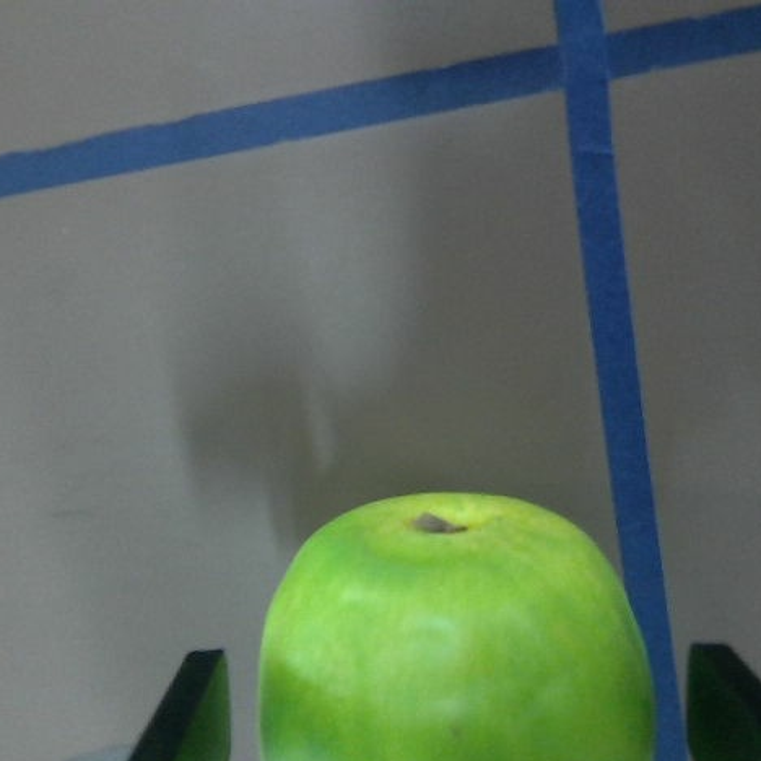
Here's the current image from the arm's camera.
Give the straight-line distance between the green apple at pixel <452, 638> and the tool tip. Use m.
around 0.013 m
